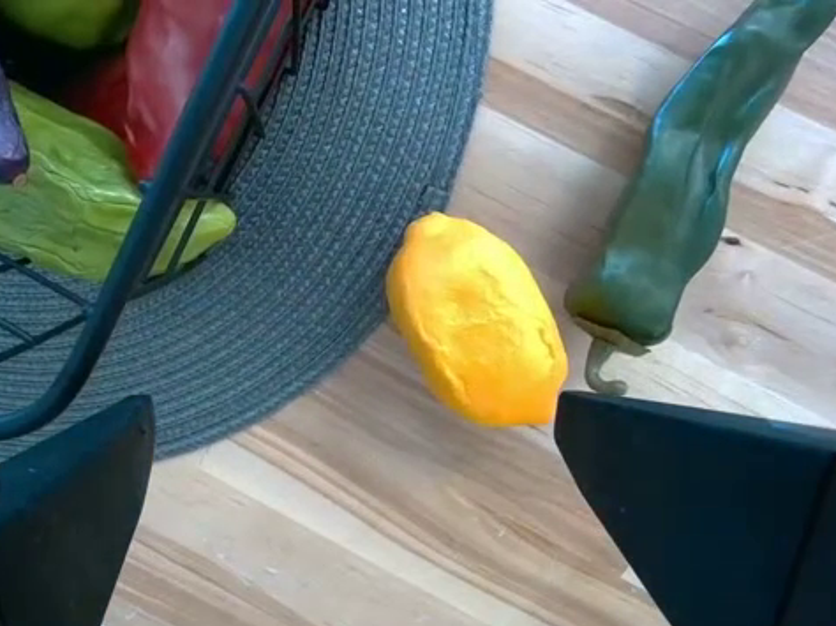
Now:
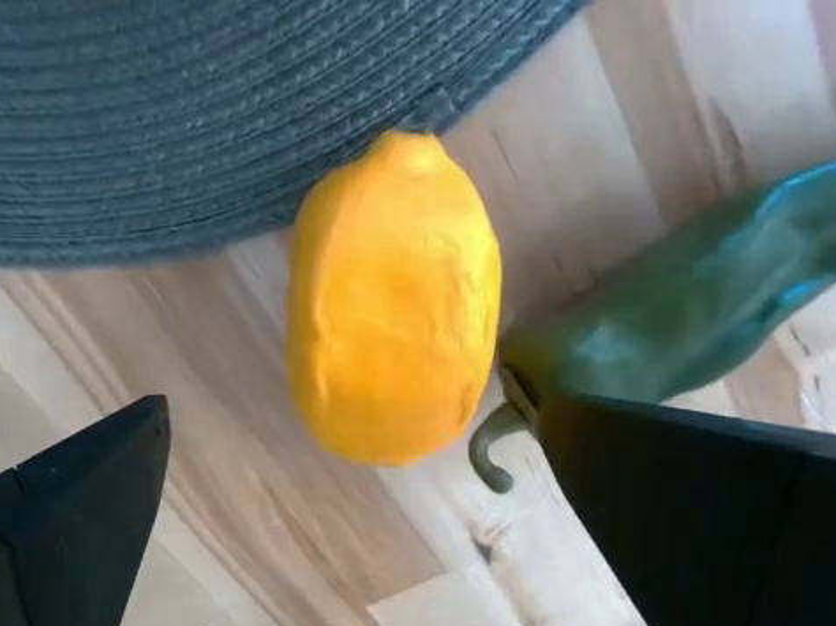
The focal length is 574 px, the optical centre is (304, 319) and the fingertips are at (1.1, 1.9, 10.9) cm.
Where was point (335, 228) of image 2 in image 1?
[408, 287]
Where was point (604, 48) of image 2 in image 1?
[507, 111]
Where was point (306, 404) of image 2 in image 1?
[450, 397]
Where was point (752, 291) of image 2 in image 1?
[687, 177]
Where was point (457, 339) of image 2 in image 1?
[512, 305]
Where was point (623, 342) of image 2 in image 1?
[627, 255]
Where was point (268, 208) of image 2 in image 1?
[371, 309]
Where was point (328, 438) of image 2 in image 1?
[480, 415]
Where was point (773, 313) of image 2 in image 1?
[717, 181]
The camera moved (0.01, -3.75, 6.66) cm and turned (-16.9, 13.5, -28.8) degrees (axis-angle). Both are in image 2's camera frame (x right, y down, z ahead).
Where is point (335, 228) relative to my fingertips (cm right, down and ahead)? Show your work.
Match in image 1: (408, 287)
Lens distortion: small
Without the rotation = (408, 287) rotated by (16.9, -13.5, 28.8) degrees = (324, 141)
Parallax in y = 141 - 228 = -87 px
Pixels from centre = 141 - 319 = -178 px
Depth = (focal length * move down - pixels from centre * move ahead) / parallax = (574 * (-3.75) - (-178) * 6.66) / (-87) = (-2152.5 - (-1185.48)) / (-87) = -967.02 / (-87) = 11.1 cm
Right of the camera = (x - centre x) * depth / focal length = (335 - 304) * 11.1 / 574 = 0.6 cm
Down from the camera = (y - centre y) * depth / focal length = (228 - 319) * 11.1 / 574 = -1.8 cm
From the fingertips = (right, down, depth) - fingertips = (0.6, -1.8, 11.1) - (1.1, 1.9, 10.9) = (-0.5, -3.7, 0.2) cm
Between the fingers? no
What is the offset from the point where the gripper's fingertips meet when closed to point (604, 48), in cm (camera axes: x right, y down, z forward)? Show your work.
Match in image 1: (507, 111)
Lens distortion: small
Without the rotation = (507, 111) rotated by (16.9, -13.5, 28.8) degrees = (505, 30)
Parallax in x = 505 - 604 = -99 px
Pixels from centre = 505 - 304 = 201 px
Depth = (focal length * move right - pixels from centre * move ahead) / parallax = (574 * 0.01 - 201 * 6.66) / (-99) = (5.74 - 1338.66) / (-99) = -1332.92 / (-99) = 13.5 cm
Right of the camera = (x - centre x) * depth / focal length = (604 - 304) * 13.5 / 574 = 7.1 cm
Down from the camera = (y - centre y) * depth / focal length = (48 - 319) * 13.5 / 574 = -6.4 cm
From the fingertips = (right, down, depth) - fingertips = (7.1, -6.4, 13.5) - (1.1, 1.9, 10.9) = (6.0, -8.3, 2.6) cm
Between the fingers? no
